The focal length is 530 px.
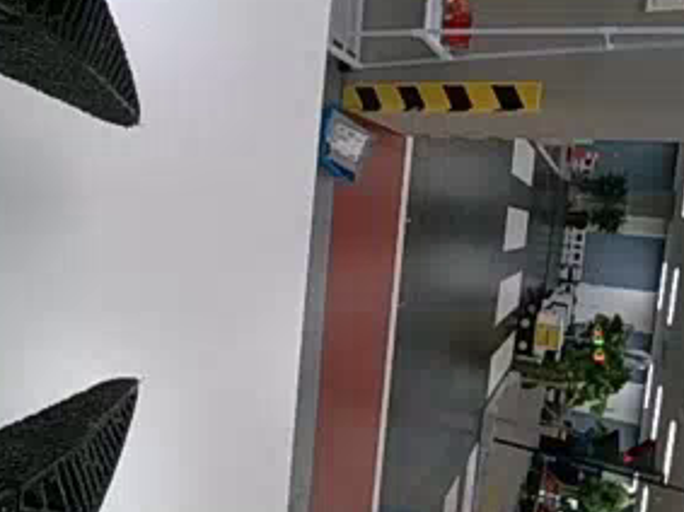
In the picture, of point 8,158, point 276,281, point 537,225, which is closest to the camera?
point 8,158

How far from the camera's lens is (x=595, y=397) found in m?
8.361

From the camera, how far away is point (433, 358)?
418.8cm

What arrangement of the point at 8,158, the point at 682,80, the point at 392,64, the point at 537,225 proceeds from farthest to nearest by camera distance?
the point at 537,225, the point at 392,64, the point at 682,80, the point at 8,158

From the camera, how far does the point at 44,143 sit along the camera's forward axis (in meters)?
0.263

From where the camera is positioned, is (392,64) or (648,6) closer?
(648,6)

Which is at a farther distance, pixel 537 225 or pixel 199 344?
pixel 537 225

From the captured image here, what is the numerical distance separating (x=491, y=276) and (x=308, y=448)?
14.053ft

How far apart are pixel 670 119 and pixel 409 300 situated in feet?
6.226

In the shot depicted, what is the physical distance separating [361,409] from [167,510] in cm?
262.7

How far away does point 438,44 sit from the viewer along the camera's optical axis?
1.809 meters

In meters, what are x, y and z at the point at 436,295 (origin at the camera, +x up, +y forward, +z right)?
(-0.310, 4.073, 0.731)

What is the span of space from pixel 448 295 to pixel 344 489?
201.7 cm

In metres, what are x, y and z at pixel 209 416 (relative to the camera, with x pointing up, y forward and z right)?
(-0.123, 0.401, -0.102)

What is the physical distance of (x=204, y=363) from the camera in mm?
391

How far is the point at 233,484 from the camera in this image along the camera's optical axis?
438 mm

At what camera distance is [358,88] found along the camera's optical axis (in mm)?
2197

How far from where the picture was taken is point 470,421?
232.18 inches

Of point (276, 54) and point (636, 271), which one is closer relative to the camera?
point (276, 54)

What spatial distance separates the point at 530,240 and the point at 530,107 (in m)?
7.499

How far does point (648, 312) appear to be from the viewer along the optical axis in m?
13.635

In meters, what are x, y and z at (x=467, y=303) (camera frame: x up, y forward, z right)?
(-0.463, 5.135, 1.231)

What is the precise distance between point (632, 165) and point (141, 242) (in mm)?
15370
